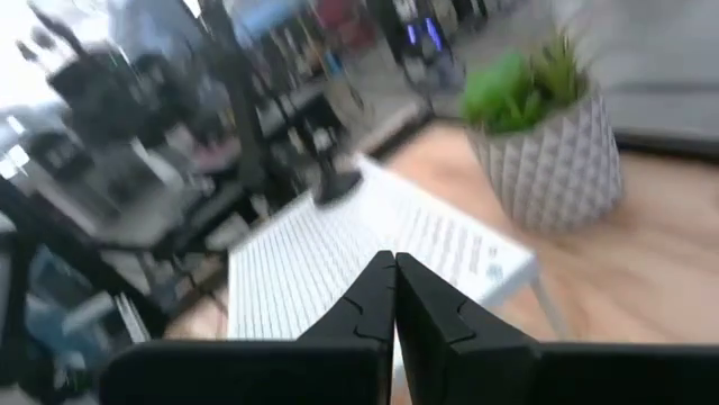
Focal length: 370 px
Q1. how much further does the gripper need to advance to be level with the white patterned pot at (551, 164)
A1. Around 24.0 centimeters to go.

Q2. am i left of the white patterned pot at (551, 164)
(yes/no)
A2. yes

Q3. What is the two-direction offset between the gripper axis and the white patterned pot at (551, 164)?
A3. It's 17.0 centimeters right and 3.0 centimeters down.

